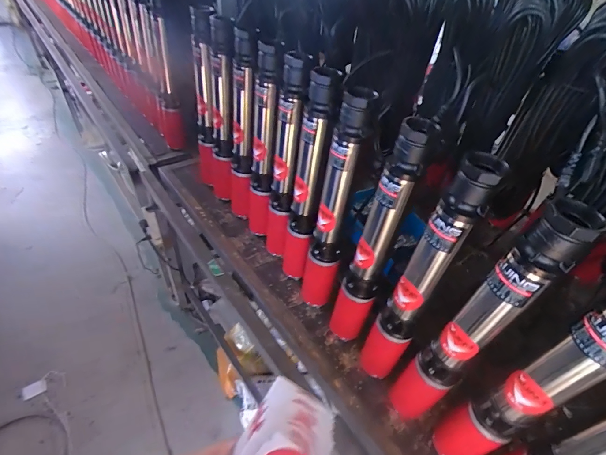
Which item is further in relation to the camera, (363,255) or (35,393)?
(35,393)

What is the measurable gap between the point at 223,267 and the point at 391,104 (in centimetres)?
59.1

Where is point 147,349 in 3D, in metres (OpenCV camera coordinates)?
(-0.745, 0.584, 1.602)

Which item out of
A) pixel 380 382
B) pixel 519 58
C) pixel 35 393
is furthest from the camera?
pixel 35 393

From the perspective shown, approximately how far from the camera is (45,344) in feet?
5.53

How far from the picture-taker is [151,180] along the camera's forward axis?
1207 millimetres

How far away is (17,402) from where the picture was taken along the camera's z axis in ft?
4.58

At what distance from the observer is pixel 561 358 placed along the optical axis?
1.358ft

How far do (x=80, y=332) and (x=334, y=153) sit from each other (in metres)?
1.80

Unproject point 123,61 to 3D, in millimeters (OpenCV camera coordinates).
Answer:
(-840, -776, 1561)

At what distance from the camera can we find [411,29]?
2.000 feet

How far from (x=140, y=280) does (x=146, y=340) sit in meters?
0.34

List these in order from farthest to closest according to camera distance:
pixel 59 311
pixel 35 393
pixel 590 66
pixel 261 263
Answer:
pixel 59 311
pixel 35 393
pixel 261 263
pixel 590 66

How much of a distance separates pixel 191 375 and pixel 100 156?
1.85 m

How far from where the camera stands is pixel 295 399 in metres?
0.35

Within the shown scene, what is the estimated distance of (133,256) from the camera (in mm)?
1888

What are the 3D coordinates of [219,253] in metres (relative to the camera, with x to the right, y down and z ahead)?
(-0.242, 0.075, 0.971)

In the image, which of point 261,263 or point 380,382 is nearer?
point 380,382

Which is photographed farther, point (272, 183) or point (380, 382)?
point (272, 183)

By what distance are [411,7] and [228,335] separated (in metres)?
1.34

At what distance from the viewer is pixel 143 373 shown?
1513 mm

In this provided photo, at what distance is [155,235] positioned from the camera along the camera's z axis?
53.22 inches

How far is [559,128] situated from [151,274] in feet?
5.99
